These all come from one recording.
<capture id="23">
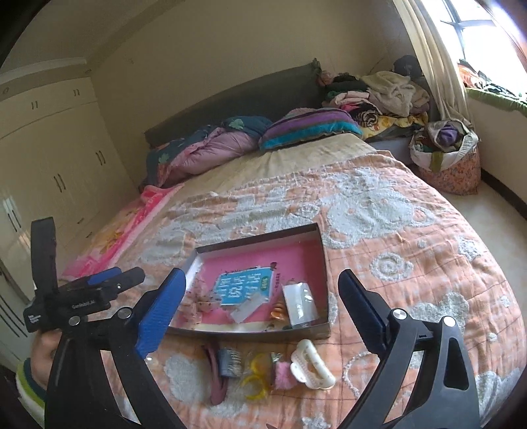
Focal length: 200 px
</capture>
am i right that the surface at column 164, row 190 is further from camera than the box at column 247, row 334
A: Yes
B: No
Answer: A
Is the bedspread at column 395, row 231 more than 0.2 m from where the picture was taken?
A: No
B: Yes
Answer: B
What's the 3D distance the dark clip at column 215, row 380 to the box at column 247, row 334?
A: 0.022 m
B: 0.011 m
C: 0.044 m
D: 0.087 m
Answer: D
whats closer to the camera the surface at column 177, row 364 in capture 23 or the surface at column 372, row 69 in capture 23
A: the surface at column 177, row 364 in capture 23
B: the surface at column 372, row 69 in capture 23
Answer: A
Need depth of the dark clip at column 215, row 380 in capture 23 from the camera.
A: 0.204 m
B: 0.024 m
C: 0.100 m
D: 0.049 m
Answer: A
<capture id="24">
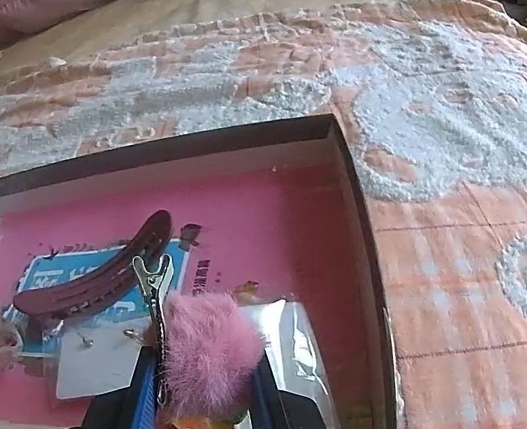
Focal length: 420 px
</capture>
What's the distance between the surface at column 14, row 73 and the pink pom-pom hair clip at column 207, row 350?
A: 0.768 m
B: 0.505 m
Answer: A
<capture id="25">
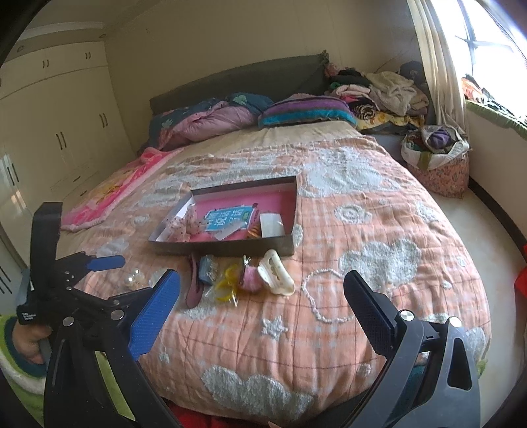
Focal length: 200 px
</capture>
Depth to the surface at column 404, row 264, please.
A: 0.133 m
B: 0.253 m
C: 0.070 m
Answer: B
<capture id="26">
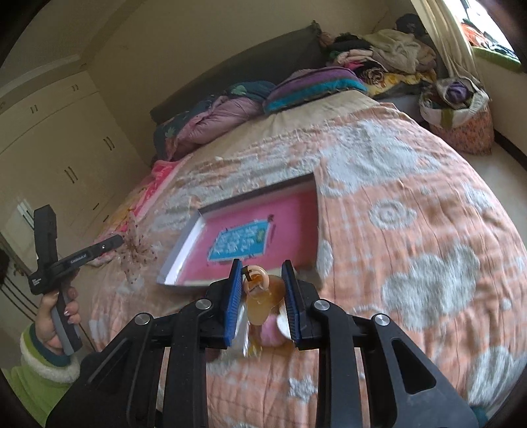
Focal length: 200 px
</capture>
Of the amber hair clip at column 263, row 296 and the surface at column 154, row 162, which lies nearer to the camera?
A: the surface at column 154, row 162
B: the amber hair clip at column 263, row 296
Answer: B
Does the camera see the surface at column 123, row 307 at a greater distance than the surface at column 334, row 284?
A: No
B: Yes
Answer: B
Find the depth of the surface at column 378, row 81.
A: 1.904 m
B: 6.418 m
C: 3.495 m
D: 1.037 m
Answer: D
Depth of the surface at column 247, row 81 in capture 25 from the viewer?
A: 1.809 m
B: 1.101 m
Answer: A
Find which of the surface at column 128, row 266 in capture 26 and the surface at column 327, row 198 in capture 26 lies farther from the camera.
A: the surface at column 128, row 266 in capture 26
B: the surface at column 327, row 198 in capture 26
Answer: B
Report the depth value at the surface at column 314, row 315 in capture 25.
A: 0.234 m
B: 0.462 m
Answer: A
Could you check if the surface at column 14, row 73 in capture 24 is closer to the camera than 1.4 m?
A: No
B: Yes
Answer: B
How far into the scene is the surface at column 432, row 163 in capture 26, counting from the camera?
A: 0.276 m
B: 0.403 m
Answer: A
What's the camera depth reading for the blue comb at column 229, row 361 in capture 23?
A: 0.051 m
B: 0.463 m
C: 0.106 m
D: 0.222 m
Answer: D
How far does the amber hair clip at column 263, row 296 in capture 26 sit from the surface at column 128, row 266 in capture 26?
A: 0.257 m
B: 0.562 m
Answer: A
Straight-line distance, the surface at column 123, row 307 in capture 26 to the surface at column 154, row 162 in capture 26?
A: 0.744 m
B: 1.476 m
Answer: B
